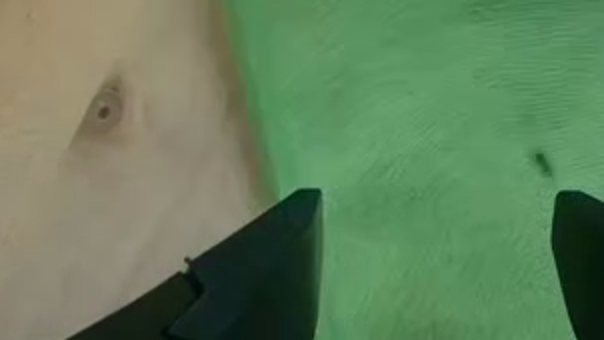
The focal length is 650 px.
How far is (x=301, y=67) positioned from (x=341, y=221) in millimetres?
40

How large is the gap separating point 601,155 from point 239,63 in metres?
0.103

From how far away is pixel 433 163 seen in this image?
16.5 centimetres

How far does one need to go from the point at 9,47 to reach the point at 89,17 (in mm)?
20

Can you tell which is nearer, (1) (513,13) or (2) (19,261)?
(2) (19,261)

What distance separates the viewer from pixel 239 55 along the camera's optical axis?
172 millimetres

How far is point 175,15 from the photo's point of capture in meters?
0.173

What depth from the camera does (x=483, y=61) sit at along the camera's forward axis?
0.571 ft

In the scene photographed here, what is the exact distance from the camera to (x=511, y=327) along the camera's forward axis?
0.161m

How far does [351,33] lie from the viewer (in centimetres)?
16.9

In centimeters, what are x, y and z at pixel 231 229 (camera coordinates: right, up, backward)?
(-1.6, -1.3, -15.7)

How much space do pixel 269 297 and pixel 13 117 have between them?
105 millimetres

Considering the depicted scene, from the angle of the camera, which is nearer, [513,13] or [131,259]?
[131,259]

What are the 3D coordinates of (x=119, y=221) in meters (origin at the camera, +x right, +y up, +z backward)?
(-0.040, -0.011, -0.153)

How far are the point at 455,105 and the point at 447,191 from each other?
23 mm

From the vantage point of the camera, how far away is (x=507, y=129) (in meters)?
0.171

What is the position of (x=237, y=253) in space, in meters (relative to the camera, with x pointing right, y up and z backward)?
(-0.008, -0.010, -0.083)

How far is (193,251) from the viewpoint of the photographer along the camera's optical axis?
153 mm

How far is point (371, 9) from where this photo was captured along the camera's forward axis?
6.70 inches

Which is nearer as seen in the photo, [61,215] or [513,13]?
[61,215]

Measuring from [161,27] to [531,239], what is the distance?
111 millimetres
